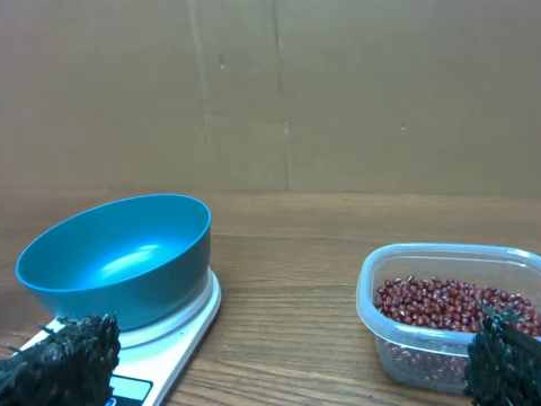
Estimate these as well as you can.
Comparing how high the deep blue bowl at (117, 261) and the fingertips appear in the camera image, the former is higher.
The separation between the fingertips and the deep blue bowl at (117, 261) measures 36.8 cm.
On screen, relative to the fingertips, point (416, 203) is higher.
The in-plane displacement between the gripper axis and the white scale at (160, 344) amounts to 12.1 cm left and 17.3 cm down.
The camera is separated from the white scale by 31.6 cm.
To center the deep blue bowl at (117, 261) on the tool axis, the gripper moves 20.2 cm left and 15.6 cm down.
